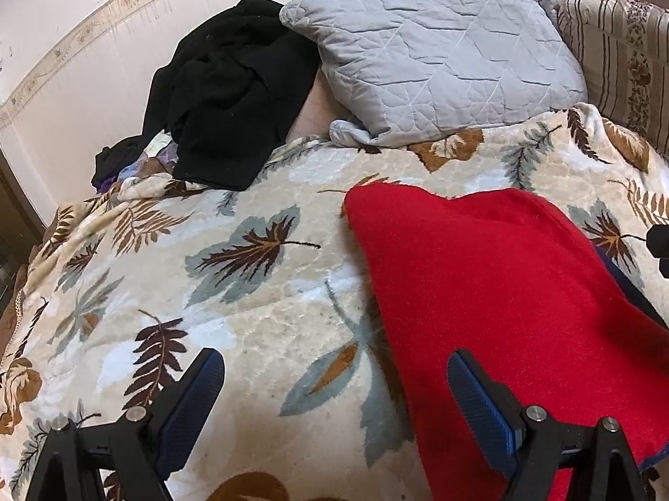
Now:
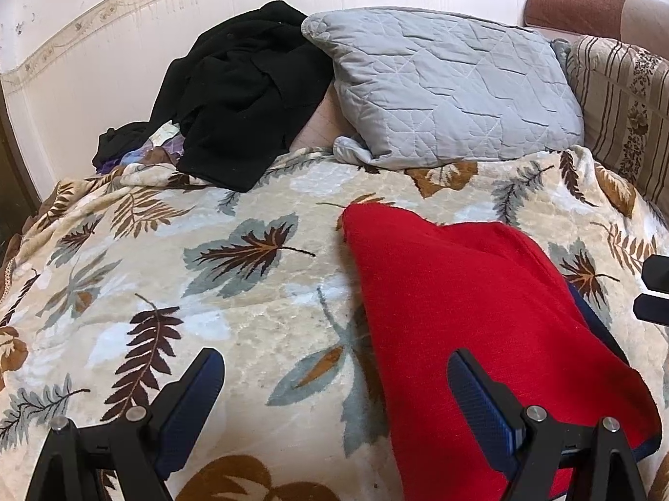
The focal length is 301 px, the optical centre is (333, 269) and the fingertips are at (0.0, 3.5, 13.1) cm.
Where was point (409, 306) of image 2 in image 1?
[422, 292]
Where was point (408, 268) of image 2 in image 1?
[419, 247]
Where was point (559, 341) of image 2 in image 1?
[592, 315]
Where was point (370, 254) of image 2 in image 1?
[375, 239]
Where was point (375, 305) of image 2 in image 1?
[385, 294]
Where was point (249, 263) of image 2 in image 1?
[252, 263]
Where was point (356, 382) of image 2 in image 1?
[375, 382]
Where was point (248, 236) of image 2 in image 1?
[249, 235]
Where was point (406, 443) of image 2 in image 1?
[431, 446]
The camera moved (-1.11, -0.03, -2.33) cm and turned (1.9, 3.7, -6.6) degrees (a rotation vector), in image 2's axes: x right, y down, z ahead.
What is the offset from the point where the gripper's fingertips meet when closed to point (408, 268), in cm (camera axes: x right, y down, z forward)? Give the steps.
Same point in image 1: (419, 247)
Lens distortion: small
Corrected for the turn = (419, 247) rotated by (-1.9, -3.7, 6.6) degrees = (400, 266)
Shift in x = 400 − 408 = -8 px, too small to triangulate
Estimated depth ≈ 21.1 cm
Right of the camera = (x − centre x) × depth / focal length = (408 − 333) × 21.1 / 301 = 5.3 cm
Down from the camera = (y − centre y) × depth / focal length = (268 − 269) × 21.1 / 301 = -0.1 cm
From the fingertips = (right, down, depth) − fingertips = (5.3, -0.1, 21.1) − (0.0, 3.5, 13.1) = (5.3, -3.6, 8.0) cm
Would the fingertips close on that exact spot? no
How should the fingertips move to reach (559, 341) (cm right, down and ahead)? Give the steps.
Same point in image 1: (592, 315)
Lens distortion: too large to triangulate
Estimated depth ≈ 14.7 cm
Right of the camera ≈ 14.4 cm
Down from the camera ≈ 4.6 cm
From the fingertips = (right, down, depth) − fingertips = (14.4, 4.6, 14.7) − (0.0, 3.5, 13.1) = (14.4, 1.1, 1.6) cm
Would the fingertips close on that exact spot? no
